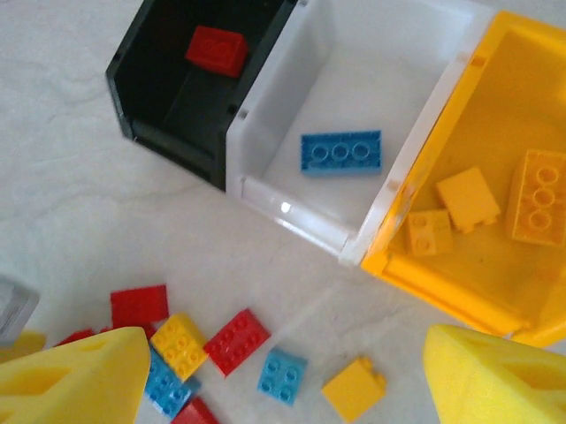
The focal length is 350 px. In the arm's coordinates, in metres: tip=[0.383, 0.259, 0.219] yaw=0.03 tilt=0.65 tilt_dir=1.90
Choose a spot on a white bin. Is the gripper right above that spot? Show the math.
White bin: at (352, 65)
Going straight down, the gripper lands at: (337, 293)
Error right in the picture ≈ 0.022 m
Error up in the picture ≈ 0.197 m
Picture right, in the arm's axes = (cos(yaw), sin(yaw)) = (cos(0.03), sin(0.03)) = (1.000, 0.030)
Picture up, in the arm's axes = (-sin(yaw), cos(yaw)) = (-0.030, 1.000)
Move = error right × picture right + error up × picture up = 0.022 × (1.000, 0.030) + 0.197 × (-0.030, 1.000) = (0.016, 0.198) m
New position = tip + move = (0.383, 0.259) + (0.016, 0.198) = (0.399, 0.457) m
Length of the move = √(0.016² + 0.198²) = 0.199 m
Lined up (within 0.02 m)? 0.199 ≥ 0.02, so no
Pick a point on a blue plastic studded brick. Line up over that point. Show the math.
Blue plastic studded brick: at (331, 154)
Going straight down, the gripper lands at: (337, 293)
Error right in the picture ≈ 0.000 m
Error up in the picture ≈ 0.113 m
Picture right, in the arm's axes = (cos(yaw), sin(yaw)) = (cos(0.03), sin(0.03)) = (1.000, 0.030)
Picture up, in the arm's axes = (-sin(yaw), cos(yaw)) = (-0.030, 1.000)
Move = error right × picture right + error up × picture up = 0.000 × (1.000, 0.030) + 0.113 × (-0.030, 1.000) = (-0.003, 0.113) m
New position = tip + move = (0.383, 0.259) + (-0.003, 0.113) = (0.380, 0.372) m
Length of the move = √((-0.003)² + 0.113²) = 0.113 m
Lined up to begin with (within 0.02 m)? 0.113 ≥ 0.02, so no
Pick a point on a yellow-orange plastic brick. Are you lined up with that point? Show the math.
Yellow-orange plastic brick: at (179, 342)
Going straight down, the gripper lands at: (337, 293)
Error right in the picture ≈ -0.133 m
Error up in the picture ≈ -0.040 m
Picture right, in the arm's axes = (cos(yaw), sin(yaw)) = (cos(0.03), sin(0.03)) = (1.000, 0.030)
Picture up, in the arm's axes = (-sin(yaw), cos(yaw)) = (-0.030, 1.000)
Move = error right × picture right + error up × picture up = -0.133 × (1.000, 0.030) + (-0.040) × (-0.030, 1.000) = (-0.132, -0.044) m
New position = tip + move = (0.383, 0.259) + (-0.132, -0.044) = (0.251, 0.215) m
Length of the move = √((-0.132)² + (-0.044)²) = 0.139 m
Lined up (within 0.02 m)? 0.139 ≥ 0.02, so no
